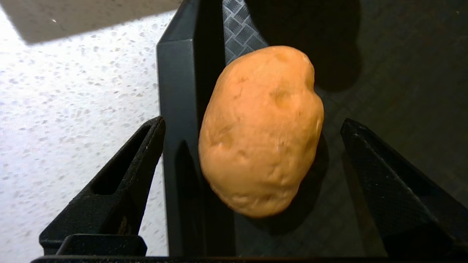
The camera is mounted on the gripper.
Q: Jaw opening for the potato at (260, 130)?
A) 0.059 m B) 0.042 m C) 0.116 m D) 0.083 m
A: A
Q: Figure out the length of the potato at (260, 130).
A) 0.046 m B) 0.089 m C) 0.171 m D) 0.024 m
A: B
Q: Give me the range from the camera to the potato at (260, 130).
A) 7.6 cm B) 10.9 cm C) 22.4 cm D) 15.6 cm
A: B
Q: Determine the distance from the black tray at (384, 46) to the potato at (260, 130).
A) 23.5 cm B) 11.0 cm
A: B
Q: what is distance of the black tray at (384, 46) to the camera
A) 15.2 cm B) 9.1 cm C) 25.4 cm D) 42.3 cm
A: A
